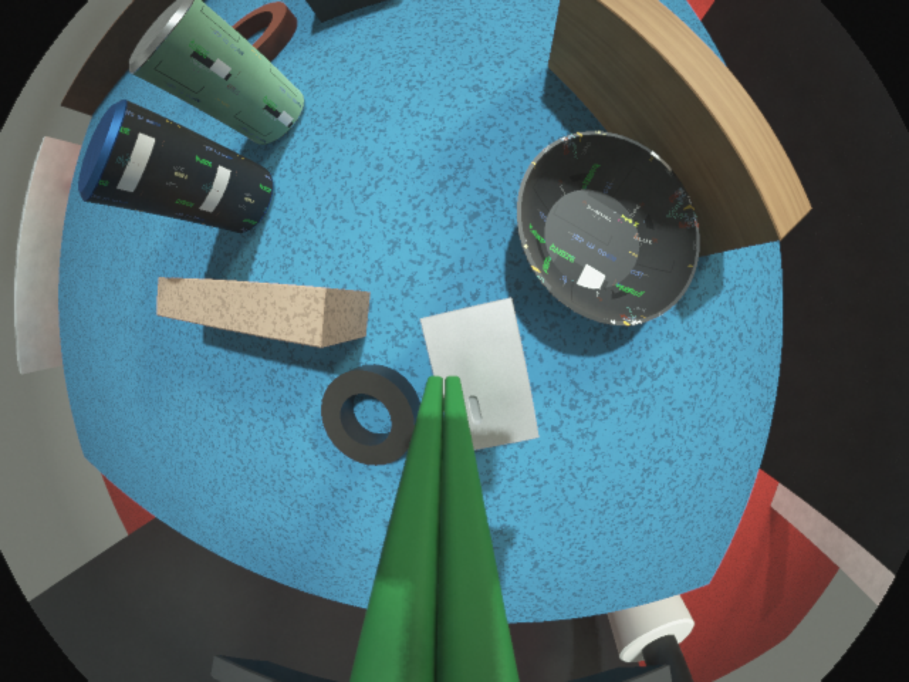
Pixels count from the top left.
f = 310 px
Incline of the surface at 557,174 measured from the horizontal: 62 degrees
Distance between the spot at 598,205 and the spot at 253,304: 0.192 m
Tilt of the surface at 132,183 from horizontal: 90 degrees
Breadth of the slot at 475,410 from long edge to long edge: 0.005 m
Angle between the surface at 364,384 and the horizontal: 0 degrees
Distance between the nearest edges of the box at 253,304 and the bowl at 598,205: 0.086 m
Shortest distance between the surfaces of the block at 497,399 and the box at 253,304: 0.042 m
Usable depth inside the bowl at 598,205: 0.037 m
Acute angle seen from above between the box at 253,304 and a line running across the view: 7 degrees
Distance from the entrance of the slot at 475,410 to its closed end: 0.004 m
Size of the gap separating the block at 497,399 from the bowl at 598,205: 0.015 m
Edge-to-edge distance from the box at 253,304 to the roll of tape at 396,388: 0.017 m
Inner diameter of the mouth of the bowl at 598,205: 0.090 m
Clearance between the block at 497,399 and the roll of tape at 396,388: 0.023 m
